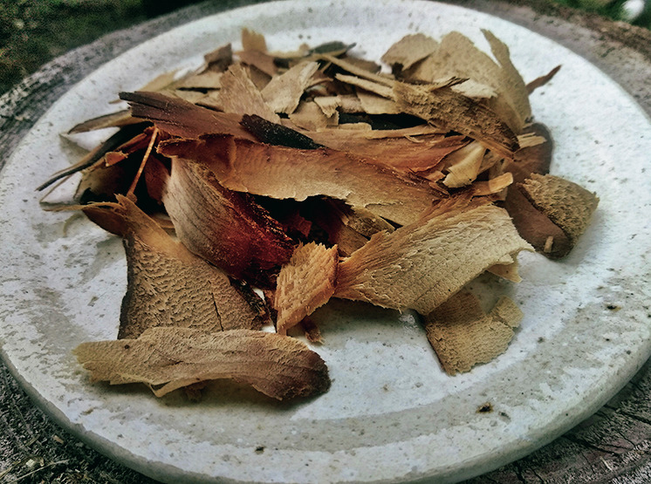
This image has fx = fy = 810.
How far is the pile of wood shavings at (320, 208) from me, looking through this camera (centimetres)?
25.9 cm
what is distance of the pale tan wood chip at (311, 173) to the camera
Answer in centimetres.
25.0 cm
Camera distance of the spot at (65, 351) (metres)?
0.235 m
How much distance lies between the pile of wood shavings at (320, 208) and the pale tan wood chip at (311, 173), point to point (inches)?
0.6 in
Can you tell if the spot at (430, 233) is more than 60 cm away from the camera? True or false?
false
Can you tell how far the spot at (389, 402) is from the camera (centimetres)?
22.2 cm
